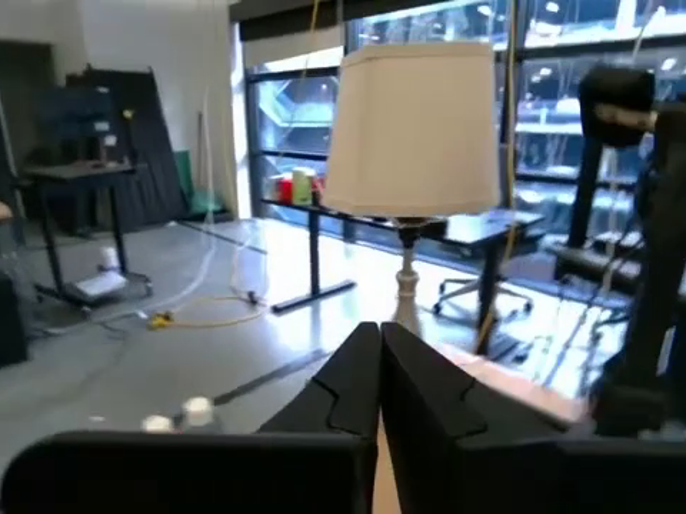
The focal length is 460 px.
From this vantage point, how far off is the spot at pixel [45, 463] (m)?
Roughly 0.035 metres.

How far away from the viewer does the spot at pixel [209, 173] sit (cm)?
Roughly 533.1 centimetres from the viewpoint.

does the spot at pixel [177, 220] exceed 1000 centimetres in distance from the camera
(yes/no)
no

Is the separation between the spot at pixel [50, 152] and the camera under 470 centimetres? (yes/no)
yes

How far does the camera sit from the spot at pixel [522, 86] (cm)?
I'd estimate 329.5 centimetres.

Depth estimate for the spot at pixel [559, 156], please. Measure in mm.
3240 millimetres, roughly.

